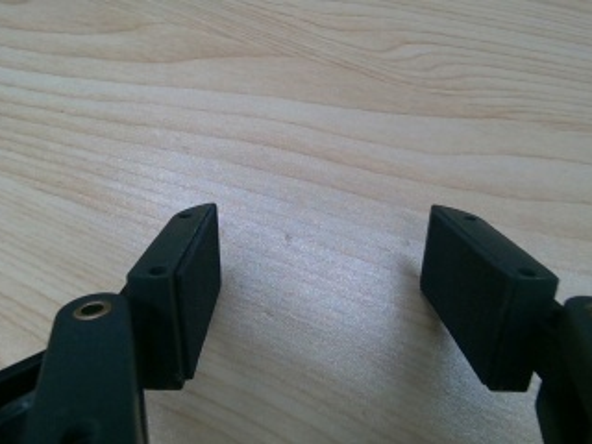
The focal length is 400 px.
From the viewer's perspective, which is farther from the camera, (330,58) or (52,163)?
(330,58)

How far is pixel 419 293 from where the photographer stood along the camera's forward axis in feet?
0.348

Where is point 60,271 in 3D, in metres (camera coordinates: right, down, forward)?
(-0.064, 0.013, 0.107)

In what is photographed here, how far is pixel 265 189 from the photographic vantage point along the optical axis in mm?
121

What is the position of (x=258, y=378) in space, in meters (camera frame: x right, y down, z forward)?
(-0.009, 0.037, 0.095)

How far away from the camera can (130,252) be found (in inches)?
4.35

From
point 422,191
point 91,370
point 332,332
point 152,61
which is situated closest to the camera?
point 91,370

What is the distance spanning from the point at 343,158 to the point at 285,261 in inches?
1.57

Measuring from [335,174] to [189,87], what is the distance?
0.206ft

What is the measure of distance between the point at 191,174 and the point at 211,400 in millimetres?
65

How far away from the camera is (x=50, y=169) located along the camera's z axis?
0.124 m

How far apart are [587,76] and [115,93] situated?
17.1 centimetres

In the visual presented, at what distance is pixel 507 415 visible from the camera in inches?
3.62

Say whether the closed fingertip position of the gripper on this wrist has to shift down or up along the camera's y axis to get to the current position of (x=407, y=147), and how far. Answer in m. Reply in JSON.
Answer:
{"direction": "up", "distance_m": 0.031}

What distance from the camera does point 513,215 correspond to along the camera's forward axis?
4.66 inches

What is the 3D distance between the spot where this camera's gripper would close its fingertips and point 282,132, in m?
0.043

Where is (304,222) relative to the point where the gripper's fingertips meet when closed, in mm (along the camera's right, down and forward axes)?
(-5, -6, 3)

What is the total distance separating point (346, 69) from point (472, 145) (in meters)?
0.053

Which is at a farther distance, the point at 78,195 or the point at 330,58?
the point at 330,58

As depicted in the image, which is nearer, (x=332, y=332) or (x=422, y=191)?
(x=332, y=332)

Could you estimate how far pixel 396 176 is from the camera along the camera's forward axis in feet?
0.408

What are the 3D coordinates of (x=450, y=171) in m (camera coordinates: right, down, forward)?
(0.048, -0.016, 0.126)

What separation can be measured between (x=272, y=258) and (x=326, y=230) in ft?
0.057

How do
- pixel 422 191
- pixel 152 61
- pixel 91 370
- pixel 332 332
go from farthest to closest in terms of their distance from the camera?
pixel 152 61
pixel 422 191
pixel 332 332
pixel 91 370

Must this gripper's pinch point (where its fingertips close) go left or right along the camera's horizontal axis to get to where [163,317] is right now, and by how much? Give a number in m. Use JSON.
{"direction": "left", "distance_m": 0.029}

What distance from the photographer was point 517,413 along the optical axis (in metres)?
0.092

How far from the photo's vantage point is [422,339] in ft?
0.328
